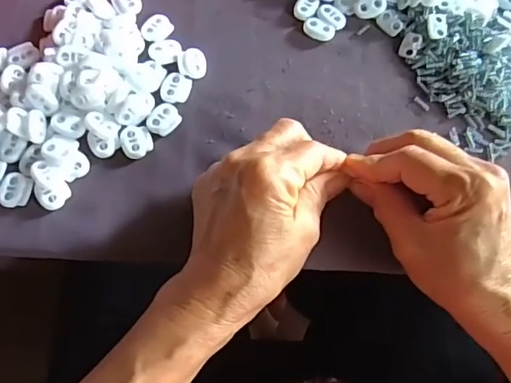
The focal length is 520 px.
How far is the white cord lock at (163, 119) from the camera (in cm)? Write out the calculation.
Edges: (149, 131), (175, 106)
True size ≈ 2.4 cm
Size in the image = sqrt((175 - 149)^2 + (131 - 106)^2) = 36 px
Distance from the camera = focal length * true size / size in the image = 520 * 2.4 / 36 = 34.7 cm
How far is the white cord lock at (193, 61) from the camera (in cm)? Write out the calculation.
Edges: (191, 47), (192, 79)
True size ≈ 2.2 cm
Size in the image = sqrt((192 - 191)^2 + (79 - 47)^2) = 32 px
Distance from the camera = focal length * true size / size in the image = 520 * 2.2 / 32 = 35.8 cm
